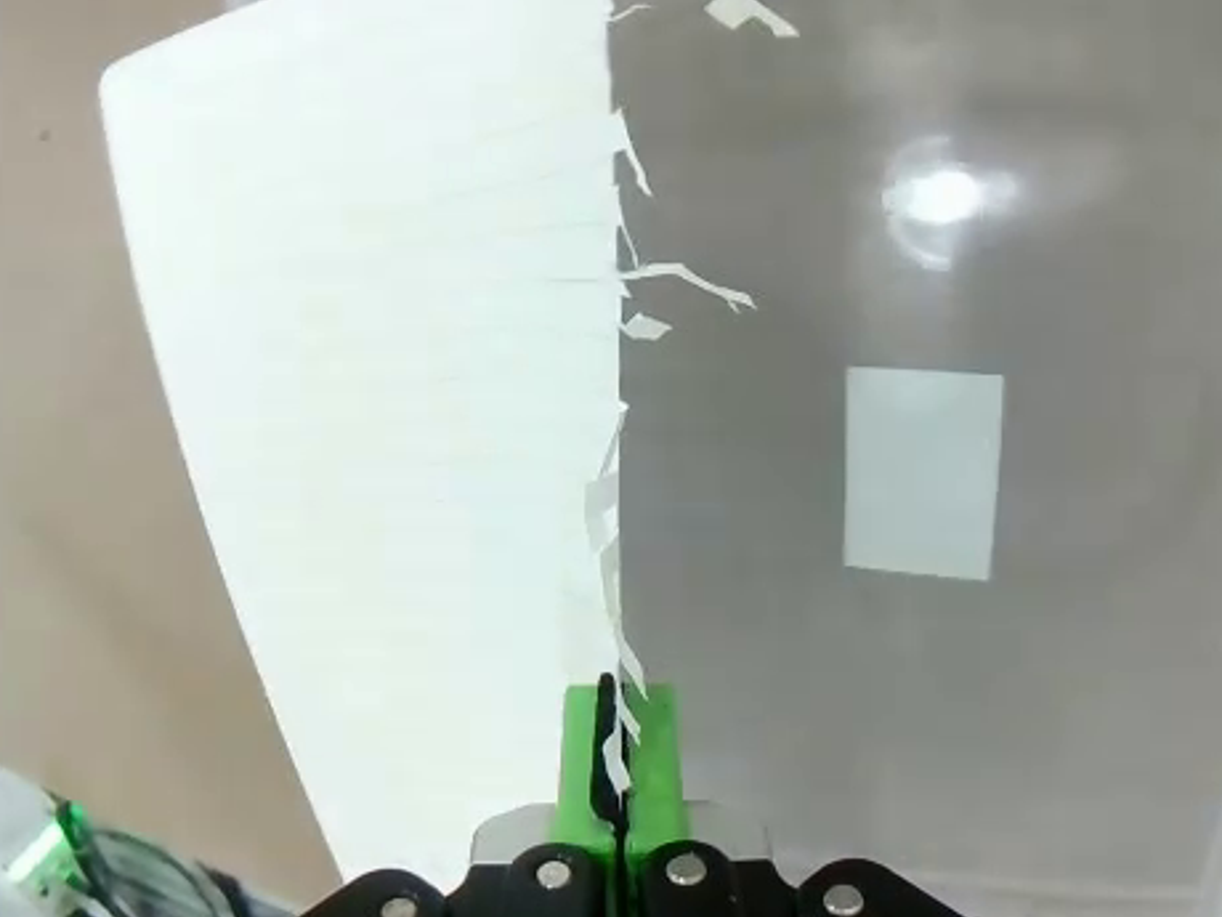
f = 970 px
How wide does the paper at pixel column 920, row 426 measure? In cm, please. Spell it out.
Answer: three centimetres
Distance between the paper at pixel column 920, row 426 and the white perforated plastic basket at pixel column 1151, row 745 please
In cm, please. Spell it out.
Answer: ten centimetres
